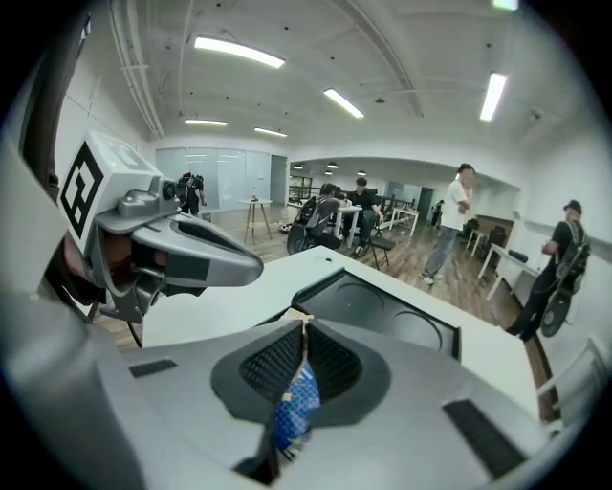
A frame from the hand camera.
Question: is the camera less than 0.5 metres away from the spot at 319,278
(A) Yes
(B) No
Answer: A

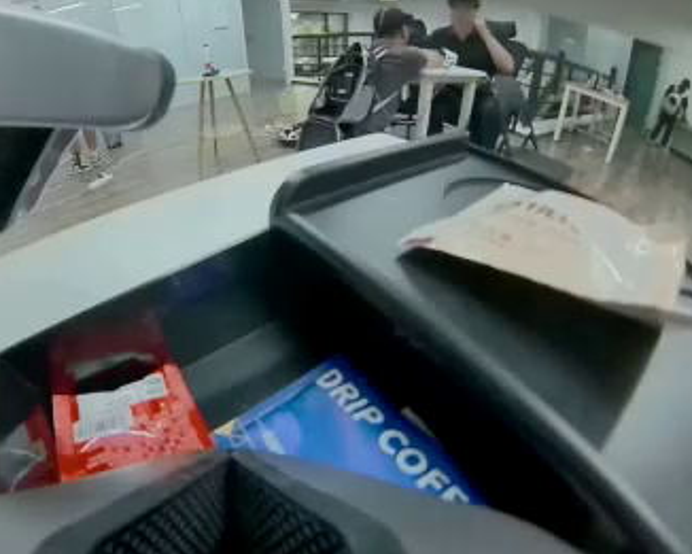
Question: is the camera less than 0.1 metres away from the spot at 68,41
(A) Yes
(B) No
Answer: A

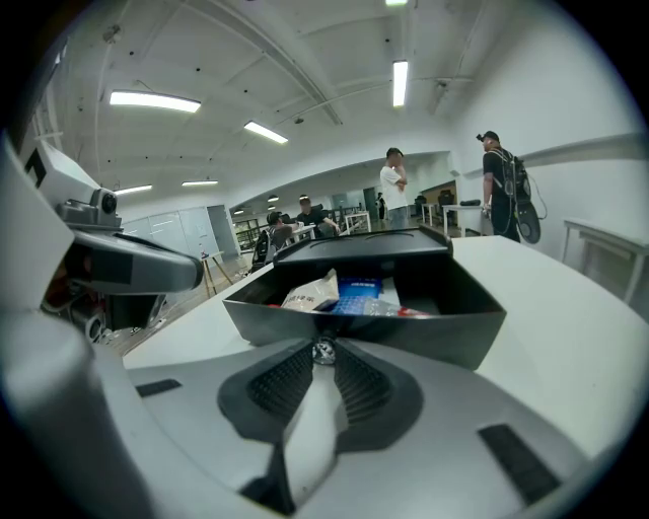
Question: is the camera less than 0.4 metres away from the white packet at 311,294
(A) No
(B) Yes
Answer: B

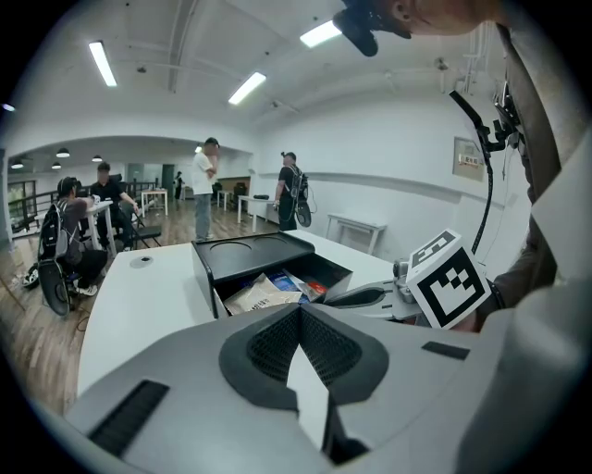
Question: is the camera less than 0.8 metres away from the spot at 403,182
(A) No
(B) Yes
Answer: A

